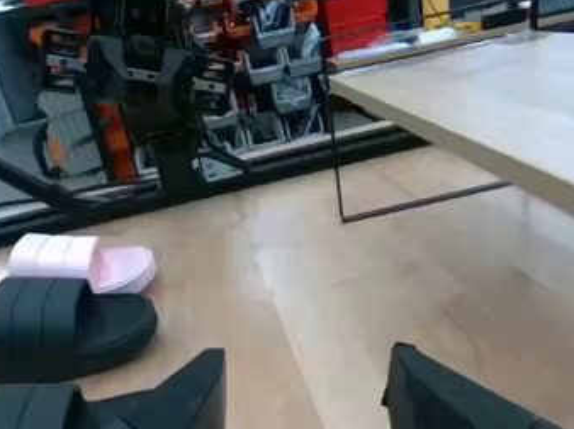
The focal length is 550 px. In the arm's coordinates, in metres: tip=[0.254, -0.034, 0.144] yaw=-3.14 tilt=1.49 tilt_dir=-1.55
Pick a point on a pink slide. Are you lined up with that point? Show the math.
Pink slide: at (38, 267)
Spot straight below the gripper: below the image
Error right in the image ≈ -0.223 m
Error up in the image ≈ 0.346 m
Image right, in the arm's axes = (cos(yaw), sin(yaw)) = (cos(-3.14), sin(-3.14)) = (-1.000, -0.002)
Image up, in the arm's axes = (-sin(yaw), cos(yaw)) = (0.002, -1.000)
Move = error right × image right + error up × image up = -0.223 × (-1.000, -0.002) + 0.346 × (0.002, -1.000) = (0.224, -0.346) m
New position = tip + move = (0.254, -0.034) + (0.224, -0.346) = (0.478, -0.380) m
Length of the move = √(0.224² + (-0.346)²) = 0.412 m
Lined up (within 0.02 m)? 0.412 ≥ 0.02, so no
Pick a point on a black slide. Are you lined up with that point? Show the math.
Black slide: at (29, 334)
Spot straight below the gripper: below the image
Error right in the image ≈ -0.194 m
Error up in the image ≈ 0.241 m
Image right, in the arm's axes = (cos(yaw), sin(yaw)) = (cos(-3.14), sin(-3.14)) = (-1.000, -0.002)
Image up, in the arm's axes = (-sin(yaw), cos(yaw)) = (0.002, -1.000)
Move = error right × image right + error up × image up = -0.194 × (-1.000, -0.002) + 0.241 × (0.002, -1.000) = (0.194, -0.241) m
New position = tip + move = (0.254, -0.034) + (0.194, -0.241) = (0.448, -0.275) m
Length of the move = √(0.194² + (-0.241)²) = 0.309 m
Lined up (within 0.02 m)? 0.309 ≥ 0.02, so no
